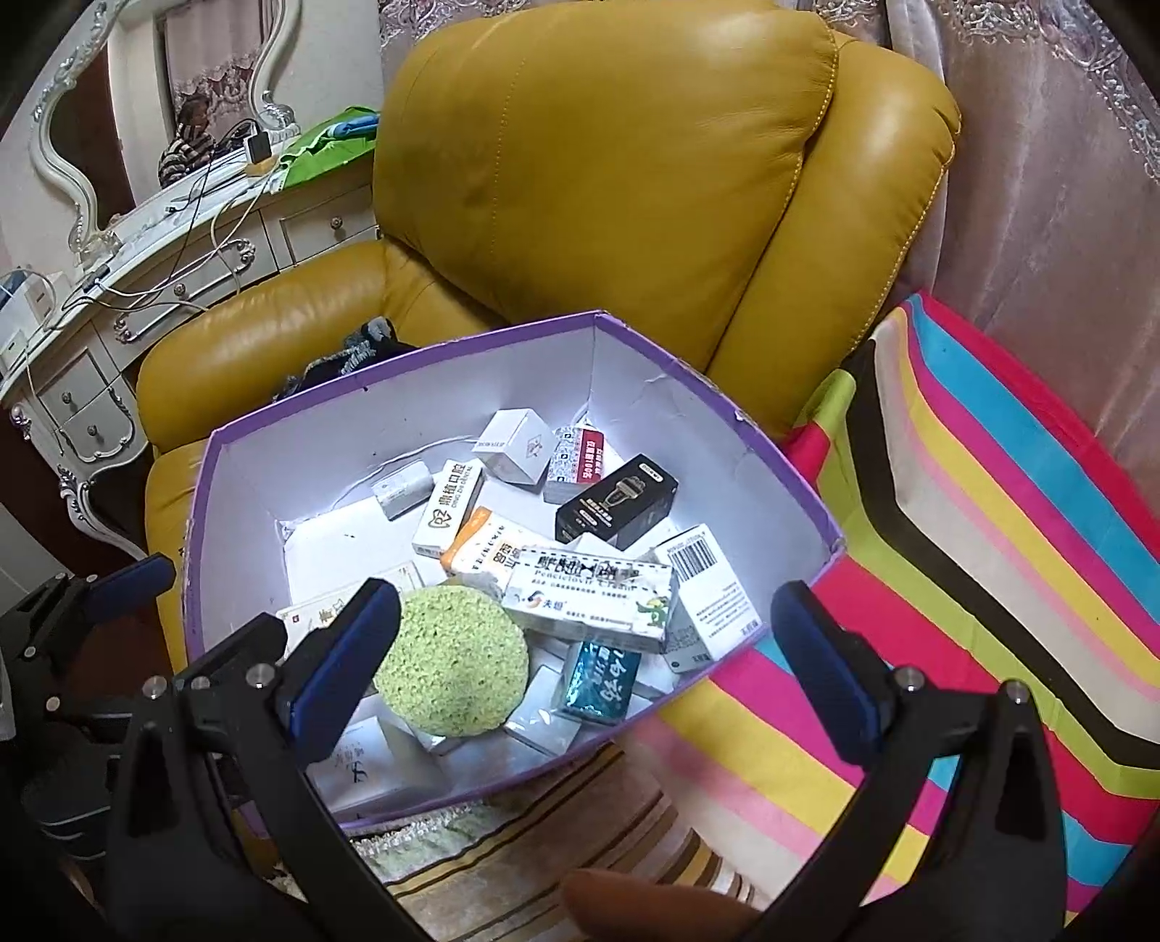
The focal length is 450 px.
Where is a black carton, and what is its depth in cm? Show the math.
Pixel: (630, 501)
Endpoints: (598, 483), (636, 539)
Size in the image = √((636 − 598)² + (539 − 483)²) = 68 px
True size ≈ 4.6 cm
Distance from the camera = focal length × true size ÷ size in the image = 450 × 4.6 ÷ 68 = 30.4 cm
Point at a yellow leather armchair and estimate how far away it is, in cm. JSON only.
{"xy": [723, 174], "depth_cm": 24.3}
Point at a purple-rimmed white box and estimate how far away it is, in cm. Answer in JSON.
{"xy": [267, 544], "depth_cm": 25.6}
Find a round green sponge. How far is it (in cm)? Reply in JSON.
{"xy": [453, 672], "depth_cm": 18.5}
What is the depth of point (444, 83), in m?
0.338
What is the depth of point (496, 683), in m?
0.188
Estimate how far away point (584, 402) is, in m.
0.378
